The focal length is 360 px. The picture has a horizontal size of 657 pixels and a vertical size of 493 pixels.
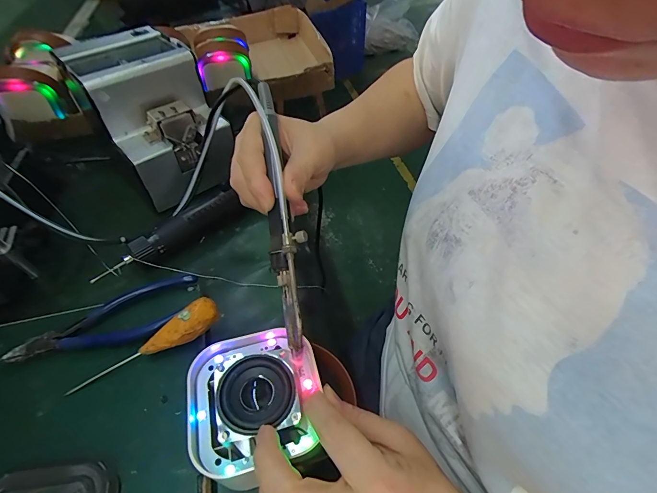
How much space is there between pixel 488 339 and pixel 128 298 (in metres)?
0.30

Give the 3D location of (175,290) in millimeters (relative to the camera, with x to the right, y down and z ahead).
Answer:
(-147, 42, 342)

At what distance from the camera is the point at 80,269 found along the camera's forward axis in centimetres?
37.9

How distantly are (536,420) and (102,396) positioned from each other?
0.967ft

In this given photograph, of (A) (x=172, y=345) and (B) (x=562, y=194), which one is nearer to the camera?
(B) (x=562, y=194)

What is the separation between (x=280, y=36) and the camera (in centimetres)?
79.1

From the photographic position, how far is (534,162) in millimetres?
193

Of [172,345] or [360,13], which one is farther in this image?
[360,13]

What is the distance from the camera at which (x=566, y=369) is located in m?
0.16

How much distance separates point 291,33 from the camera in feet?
2.59

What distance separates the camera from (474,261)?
0.692 feet

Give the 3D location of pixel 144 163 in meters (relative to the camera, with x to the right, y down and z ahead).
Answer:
(-0.202, -0.091, 0.391)

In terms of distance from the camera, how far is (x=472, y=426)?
20.1 centimetres

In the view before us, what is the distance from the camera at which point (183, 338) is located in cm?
29.2

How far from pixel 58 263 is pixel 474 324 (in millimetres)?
404

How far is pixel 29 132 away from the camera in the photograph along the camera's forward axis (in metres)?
0.52

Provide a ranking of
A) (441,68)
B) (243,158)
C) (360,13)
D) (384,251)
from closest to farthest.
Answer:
(243,158) < (441,68) < (384,251) < (360,13)

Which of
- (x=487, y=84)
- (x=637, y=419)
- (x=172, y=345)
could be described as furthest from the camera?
(x=172, y=345)

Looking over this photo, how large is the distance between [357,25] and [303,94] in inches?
79.99

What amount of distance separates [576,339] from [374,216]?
4.222ft

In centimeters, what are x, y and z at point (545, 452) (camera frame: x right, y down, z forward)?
(9.7, 9.3, 16.0)

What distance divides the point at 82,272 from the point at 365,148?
329mm

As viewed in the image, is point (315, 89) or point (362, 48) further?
point (362, 48)
